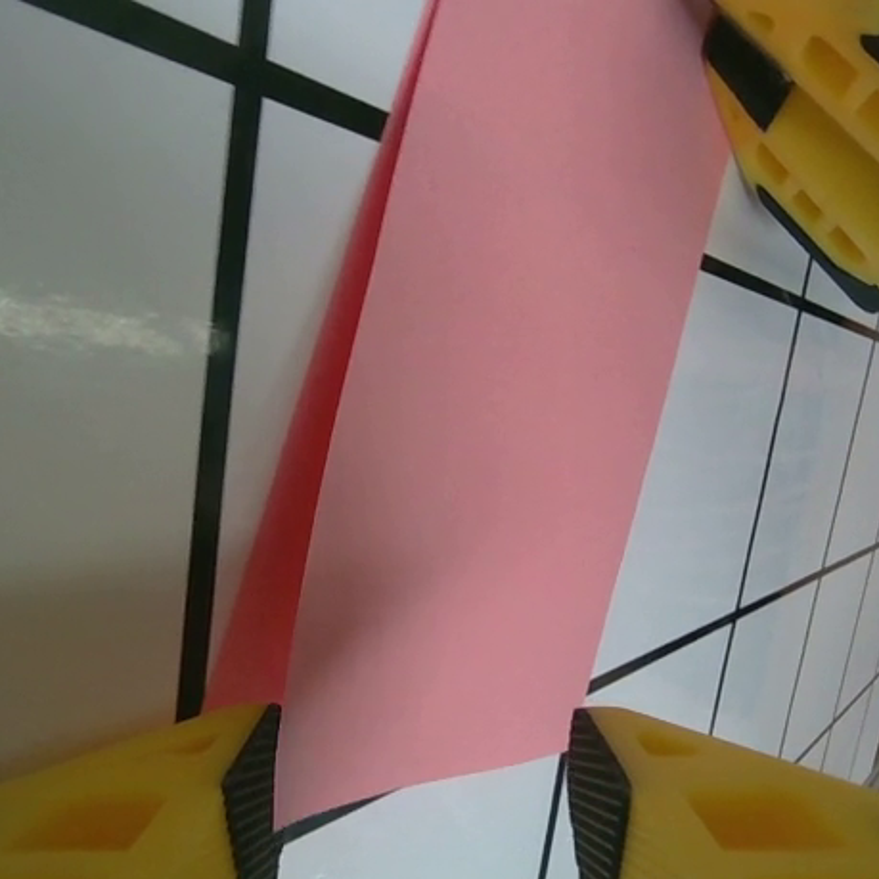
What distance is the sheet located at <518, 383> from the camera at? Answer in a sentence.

Along the camera's viewing axis, the sheet located at <518, 383> is 0.131 m out.

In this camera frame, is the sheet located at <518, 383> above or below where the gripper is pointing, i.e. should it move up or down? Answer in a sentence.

Aiming the end effector at the sheet located at <518, 383> requires, in the camera image, a move up.

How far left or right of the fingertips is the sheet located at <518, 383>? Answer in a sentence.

The TCP must translate sideways to align with the sheet located at <518, 383>, by 0.016 m right.

